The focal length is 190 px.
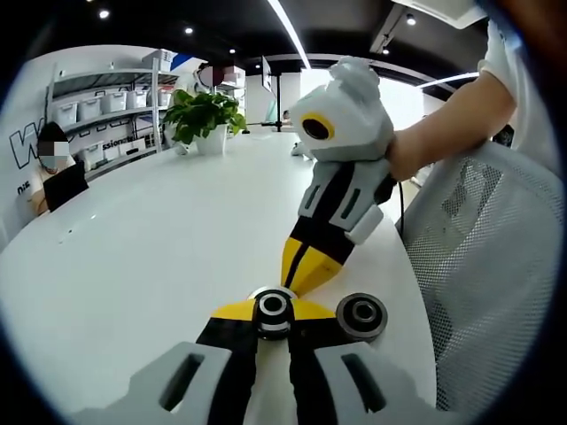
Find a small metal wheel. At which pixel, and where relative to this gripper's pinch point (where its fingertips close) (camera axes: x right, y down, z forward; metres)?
(273, 312), offset (-0.008, 0.008, 0.000)

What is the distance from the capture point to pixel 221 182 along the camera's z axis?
0.407 meters

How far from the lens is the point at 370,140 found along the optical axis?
4.47 inches

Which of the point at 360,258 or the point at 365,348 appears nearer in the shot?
the point at 365,348

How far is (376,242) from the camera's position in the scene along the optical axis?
219mm

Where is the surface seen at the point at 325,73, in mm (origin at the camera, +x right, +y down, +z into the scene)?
(1373, -4284, 4292)

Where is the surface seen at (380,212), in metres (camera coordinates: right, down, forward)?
(0.073, -0.002, 0.122)

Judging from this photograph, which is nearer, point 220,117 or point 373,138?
point 373,138

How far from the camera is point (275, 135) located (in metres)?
1.381

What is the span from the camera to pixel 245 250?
0.206 metres

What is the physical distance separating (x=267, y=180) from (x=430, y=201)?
0.330 meters

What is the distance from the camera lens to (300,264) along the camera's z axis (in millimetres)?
140

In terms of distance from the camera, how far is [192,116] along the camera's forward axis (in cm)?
60.9

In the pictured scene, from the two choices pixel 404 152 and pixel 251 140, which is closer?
pixel 404 152

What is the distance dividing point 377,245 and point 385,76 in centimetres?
644.9

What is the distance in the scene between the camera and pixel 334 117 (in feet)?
0.375

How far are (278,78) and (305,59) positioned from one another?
3.118m

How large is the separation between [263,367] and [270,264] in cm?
10.6
